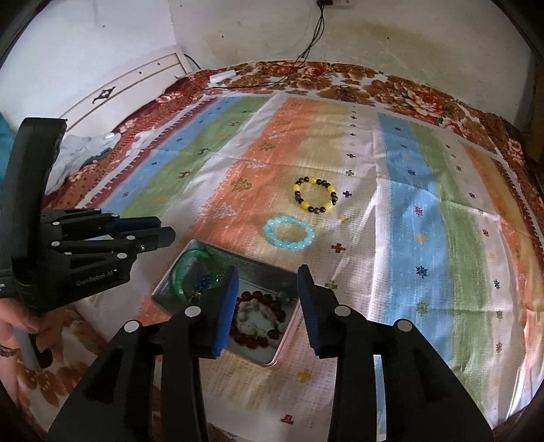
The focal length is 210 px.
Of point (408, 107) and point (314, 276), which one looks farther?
point (408, 107)

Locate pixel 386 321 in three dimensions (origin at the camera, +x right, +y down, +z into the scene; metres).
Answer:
(0.140, 0.120, 0.205)

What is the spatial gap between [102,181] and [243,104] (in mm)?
525

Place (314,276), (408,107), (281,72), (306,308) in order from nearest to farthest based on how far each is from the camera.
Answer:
(306,308), (314,276), (408,107), (281,72)

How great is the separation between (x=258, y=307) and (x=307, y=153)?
0.326 m

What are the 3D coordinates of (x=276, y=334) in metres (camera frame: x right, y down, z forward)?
(0.006, 0.122, 0.205)

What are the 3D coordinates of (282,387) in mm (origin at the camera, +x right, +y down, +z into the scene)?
(11, 169, 166)

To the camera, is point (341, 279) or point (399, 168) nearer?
point (341, 279)

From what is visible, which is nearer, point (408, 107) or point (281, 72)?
point (408, 107)

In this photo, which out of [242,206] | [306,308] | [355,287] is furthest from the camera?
[242,206]

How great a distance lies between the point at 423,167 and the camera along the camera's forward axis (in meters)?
0.377

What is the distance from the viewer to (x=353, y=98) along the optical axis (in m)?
0.639

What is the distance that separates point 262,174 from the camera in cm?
39.4

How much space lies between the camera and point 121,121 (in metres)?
0.727

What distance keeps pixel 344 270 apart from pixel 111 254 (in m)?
0.249

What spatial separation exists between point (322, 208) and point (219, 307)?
26.7 centimetres

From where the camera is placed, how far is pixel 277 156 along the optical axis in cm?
42.7

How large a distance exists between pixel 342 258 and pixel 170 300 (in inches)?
8.56

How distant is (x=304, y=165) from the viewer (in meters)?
0.398

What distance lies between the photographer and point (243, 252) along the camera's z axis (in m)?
0.288

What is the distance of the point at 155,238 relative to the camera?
5.84 inches

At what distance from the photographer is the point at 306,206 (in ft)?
1.079

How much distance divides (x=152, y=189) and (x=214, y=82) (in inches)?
31.28
